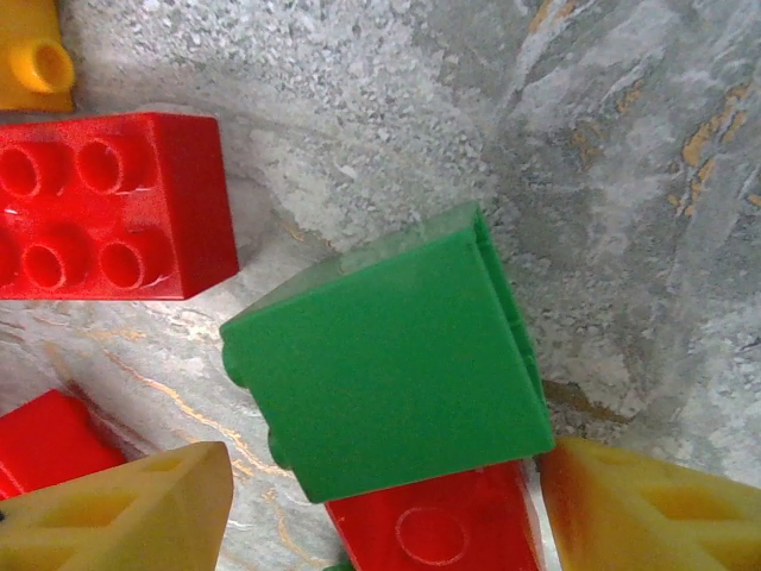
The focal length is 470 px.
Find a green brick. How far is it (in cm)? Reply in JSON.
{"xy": [387, 368], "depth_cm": 6.2}
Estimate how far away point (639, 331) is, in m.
0.085
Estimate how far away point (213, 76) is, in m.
0.088
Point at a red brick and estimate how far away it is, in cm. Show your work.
Pixel: (433, 529)
Edges: (349, 553), (528, 515)
Apparent size = sqrt((528 - 349)^2 + (553 - 515)^2) = 183 px
Physical size ≈ 3.3 cm
Depth = focal length * physical size / apparent size = 470 * 3.3 / 183 = 8.5 cm
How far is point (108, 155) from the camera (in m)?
0.076
